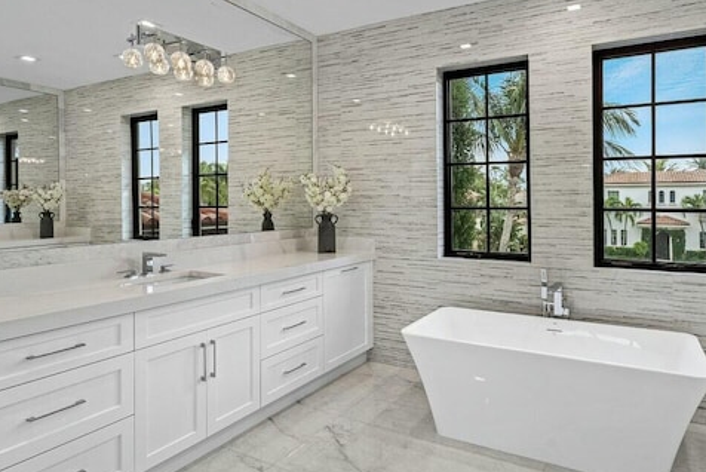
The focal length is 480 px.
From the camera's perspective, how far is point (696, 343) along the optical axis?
2440 mm

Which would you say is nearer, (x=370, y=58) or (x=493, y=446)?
(x=493, y=446)

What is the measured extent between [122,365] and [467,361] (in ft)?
5.30

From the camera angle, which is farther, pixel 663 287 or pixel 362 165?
pixel 362 165

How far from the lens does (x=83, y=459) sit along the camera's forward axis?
2041 mm

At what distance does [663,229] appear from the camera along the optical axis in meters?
2.91

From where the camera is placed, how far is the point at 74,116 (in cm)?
258

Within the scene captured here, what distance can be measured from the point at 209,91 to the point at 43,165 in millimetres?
1154

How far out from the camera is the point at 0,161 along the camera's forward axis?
2357 millimetres

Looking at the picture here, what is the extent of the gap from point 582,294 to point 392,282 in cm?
139

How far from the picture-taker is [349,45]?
3833mm

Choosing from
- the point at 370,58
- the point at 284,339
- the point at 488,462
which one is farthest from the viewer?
the point at 370,58

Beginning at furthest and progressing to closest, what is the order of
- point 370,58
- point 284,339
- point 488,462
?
point 370,58, point 284,339, point 488,462

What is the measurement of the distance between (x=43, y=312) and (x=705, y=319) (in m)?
3.26

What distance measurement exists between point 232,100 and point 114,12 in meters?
0.91

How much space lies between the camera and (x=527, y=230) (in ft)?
10.9

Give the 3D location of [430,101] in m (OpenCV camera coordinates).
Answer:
(0.59, -1.00, 3.50)

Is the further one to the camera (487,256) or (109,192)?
(487,256)

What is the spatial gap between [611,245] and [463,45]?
1.72 meters

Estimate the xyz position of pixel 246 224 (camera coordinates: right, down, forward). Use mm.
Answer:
(-778, -90, 3638)

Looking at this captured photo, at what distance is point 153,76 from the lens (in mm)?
2901

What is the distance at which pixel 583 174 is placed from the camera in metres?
2.96

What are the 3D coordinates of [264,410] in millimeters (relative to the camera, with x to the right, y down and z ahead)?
(-514, 1025, 2973)
